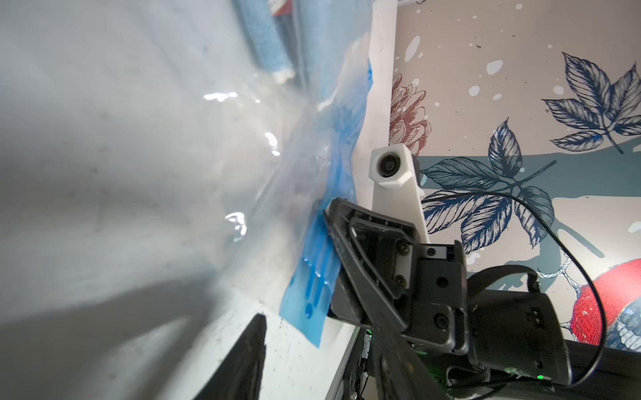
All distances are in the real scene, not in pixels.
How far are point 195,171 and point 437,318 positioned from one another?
0.480 feet

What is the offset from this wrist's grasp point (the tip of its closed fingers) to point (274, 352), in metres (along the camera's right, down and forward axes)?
(-0.029, 0.044, 0.049)

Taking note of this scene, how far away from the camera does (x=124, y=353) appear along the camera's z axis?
0.216ft

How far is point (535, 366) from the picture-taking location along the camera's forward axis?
155mm

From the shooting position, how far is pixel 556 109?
0.495 meters

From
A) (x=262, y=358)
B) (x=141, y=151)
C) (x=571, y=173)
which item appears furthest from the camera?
(x=571, y=173)

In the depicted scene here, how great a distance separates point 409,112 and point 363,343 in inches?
21.89

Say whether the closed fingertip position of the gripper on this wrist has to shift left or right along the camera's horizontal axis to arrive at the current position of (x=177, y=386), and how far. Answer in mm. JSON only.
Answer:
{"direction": "left", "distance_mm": 52}

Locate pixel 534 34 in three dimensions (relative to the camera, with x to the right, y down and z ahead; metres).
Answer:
(0.494, -0.347, 0.514)

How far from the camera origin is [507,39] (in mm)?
536

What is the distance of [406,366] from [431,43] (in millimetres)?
751

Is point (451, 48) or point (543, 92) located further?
point (451, 48)

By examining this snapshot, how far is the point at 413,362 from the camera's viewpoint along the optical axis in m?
0.068

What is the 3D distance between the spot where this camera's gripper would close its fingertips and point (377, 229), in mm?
68

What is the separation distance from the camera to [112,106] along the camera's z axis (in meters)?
0.057

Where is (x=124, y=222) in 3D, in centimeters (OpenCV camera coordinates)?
(-5.4, 0.7, 6.3)

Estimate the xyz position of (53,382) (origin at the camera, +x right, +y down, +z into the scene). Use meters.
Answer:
(-0.063, 0.041, 0.053)

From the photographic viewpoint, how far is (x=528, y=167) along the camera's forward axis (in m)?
0.518

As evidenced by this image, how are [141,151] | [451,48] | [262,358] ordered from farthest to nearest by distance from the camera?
[451,48], [262,358], [141,151]

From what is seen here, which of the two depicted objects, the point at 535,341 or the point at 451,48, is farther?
the point at 451,48

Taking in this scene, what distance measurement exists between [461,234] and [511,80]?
364mm

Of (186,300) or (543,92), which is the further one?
(543,92)

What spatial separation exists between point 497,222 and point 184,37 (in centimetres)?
68.7

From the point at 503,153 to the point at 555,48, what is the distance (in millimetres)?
230

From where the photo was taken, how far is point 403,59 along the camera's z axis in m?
0.643

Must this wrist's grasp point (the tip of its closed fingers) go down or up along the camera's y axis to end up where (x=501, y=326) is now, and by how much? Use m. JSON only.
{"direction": "down", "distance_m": 0.043}

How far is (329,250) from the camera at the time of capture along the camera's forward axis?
0.128 m
